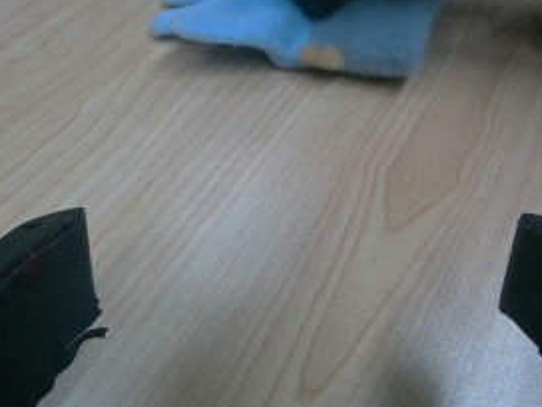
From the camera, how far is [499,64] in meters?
0.193

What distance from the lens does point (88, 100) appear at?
17.8 cm

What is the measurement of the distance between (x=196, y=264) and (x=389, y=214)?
0.213ft

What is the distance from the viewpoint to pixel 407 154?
16.1 centimetres

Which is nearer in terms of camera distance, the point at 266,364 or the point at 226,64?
the point at 266,364

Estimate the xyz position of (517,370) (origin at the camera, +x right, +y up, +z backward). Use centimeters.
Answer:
(6.5, -4.4, -11.4)

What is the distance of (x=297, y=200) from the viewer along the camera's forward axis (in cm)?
14.7

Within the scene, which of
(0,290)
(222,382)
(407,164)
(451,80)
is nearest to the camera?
(0,290)

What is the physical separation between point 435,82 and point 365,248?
90mm

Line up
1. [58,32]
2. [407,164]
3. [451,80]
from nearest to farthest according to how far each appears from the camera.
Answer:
[407,164], [451,80], [58,32]

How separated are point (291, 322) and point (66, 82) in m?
0.142

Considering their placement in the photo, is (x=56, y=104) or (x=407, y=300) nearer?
(x=407, y=300)

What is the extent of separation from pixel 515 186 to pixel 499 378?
0.227 feet

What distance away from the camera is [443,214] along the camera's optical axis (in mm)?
144

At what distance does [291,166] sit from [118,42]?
0.363 ft

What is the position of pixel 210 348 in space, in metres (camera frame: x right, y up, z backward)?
(-0.017, -0.040, -0.117)

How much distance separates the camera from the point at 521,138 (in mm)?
166

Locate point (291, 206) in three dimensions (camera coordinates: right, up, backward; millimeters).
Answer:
(7, -1, -146)

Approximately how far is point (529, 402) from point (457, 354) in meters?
0.019

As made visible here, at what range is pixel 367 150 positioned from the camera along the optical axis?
0.162 metres

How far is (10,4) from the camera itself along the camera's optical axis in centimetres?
22.3

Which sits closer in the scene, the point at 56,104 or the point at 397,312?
the point at 397,312

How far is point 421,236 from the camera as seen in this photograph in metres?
0.139
